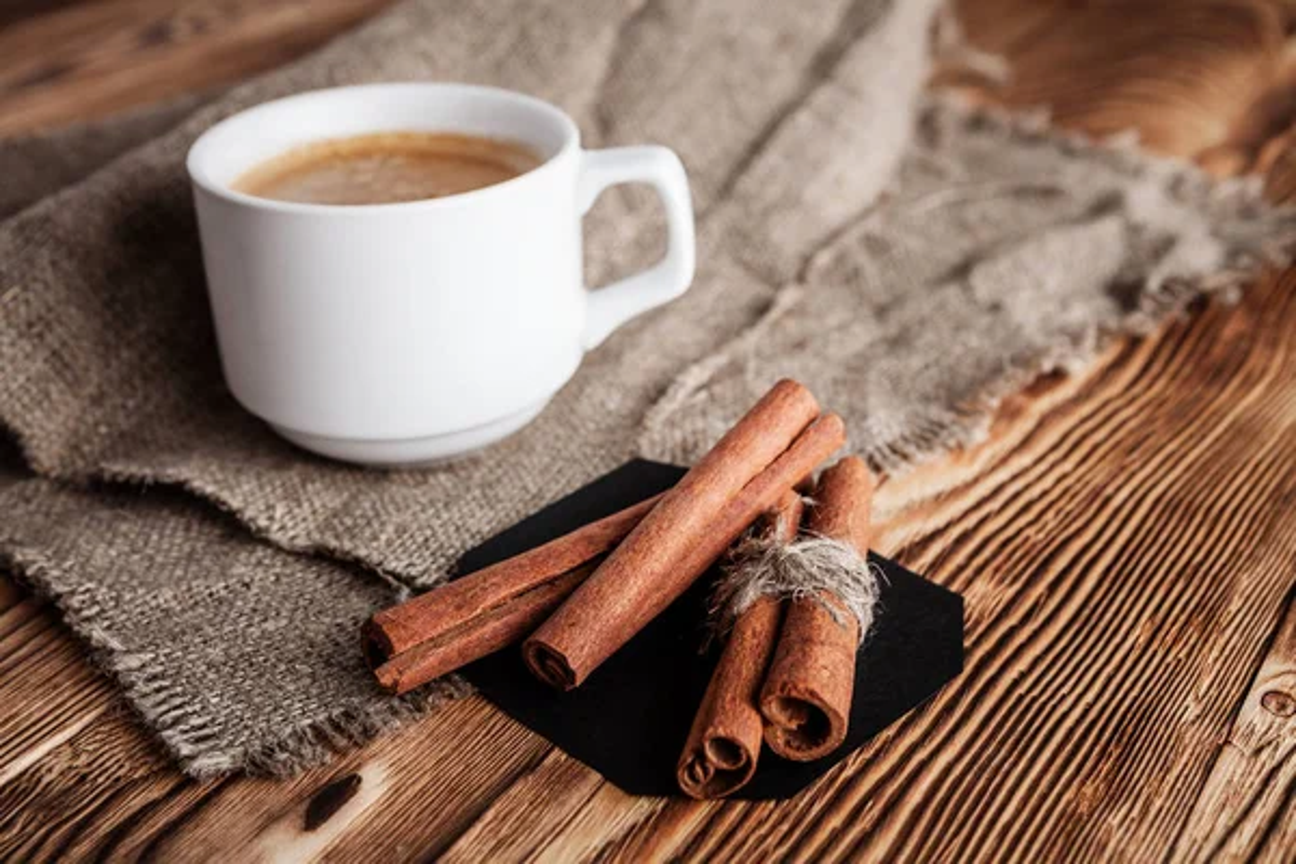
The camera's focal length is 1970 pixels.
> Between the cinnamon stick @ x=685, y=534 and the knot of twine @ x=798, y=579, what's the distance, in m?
0.027
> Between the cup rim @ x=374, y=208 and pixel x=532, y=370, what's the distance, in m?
0.056
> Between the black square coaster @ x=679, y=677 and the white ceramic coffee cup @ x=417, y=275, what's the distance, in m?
0.099
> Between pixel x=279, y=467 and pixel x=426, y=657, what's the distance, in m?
0.092
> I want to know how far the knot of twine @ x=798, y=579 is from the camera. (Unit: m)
0.374
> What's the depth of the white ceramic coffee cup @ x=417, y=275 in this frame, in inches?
15.9
